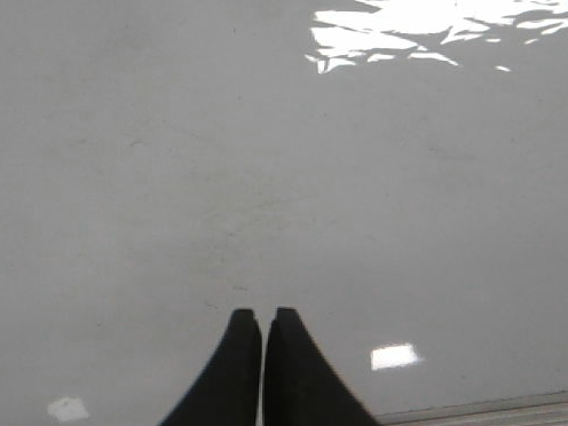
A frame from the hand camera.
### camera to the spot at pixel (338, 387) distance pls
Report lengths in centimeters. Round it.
9cm

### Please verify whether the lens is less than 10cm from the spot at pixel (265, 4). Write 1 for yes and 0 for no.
0

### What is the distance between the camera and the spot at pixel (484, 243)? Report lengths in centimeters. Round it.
20cm

